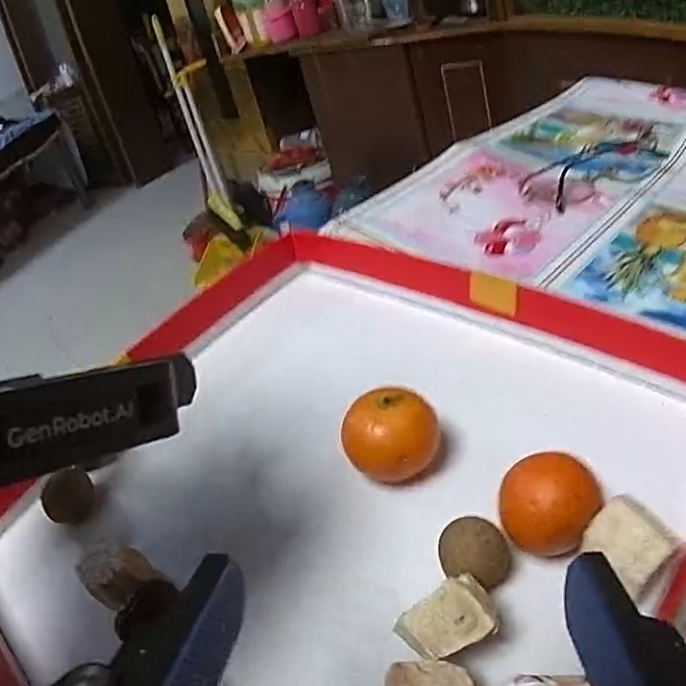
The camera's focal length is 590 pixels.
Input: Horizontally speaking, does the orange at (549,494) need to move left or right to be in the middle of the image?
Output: Left
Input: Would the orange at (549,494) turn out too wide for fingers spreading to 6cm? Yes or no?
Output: No
